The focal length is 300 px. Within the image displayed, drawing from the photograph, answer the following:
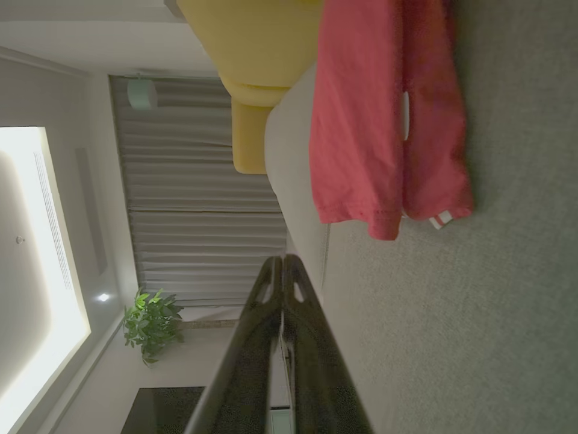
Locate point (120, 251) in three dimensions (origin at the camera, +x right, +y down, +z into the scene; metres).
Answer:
(-2.240, 0.451, 3.836)

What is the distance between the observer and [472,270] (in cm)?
15.2

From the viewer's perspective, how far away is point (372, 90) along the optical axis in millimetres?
174

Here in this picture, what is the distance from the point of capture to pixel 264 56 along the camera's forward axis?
0.879 m

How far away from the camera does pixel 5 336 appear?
217.6 cm

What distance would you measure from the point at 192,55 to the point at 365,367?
8.463ft

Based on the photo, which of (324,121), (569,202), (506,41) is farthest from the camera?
(324,121)

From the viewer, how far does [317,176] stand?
0.272 meters

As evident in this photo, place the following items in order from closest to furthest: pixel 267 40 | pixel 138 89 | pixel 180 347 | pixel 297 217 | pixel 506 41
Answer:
1. pixel 506 41
2. pixel 267 40
3. pixel 297 217
4. pixel 138 89
5. pixel 180 347

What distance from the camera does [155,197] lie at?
3.741 meters

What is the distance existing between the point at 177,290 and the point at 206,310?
1.702 feet

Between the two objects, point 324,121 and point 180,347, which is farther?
point 180,347

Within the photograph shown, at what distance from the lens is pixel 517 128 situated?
0.133 metres

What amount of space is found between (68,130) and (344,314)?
146.88 inches

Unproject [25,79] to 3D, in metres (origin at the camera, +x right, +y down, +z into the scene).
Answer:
(-2.215, -1.159, 2.430)

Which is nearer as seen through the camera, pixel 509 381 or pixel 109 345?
pixel 509 381

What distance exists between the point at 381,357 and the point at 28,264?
130.76 inches

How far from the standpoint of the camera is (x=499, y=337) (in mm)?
135

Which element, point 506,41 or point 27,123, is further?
point 27,123

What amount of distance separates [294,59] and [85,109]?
3.434m

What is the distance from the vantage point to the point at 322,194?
0.885 feet

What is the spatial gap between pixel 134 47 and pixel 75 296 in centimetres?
258.3

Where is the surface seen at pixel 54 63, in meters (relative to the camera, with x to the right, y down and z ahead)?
(-2.093, -1.373, 2.612)
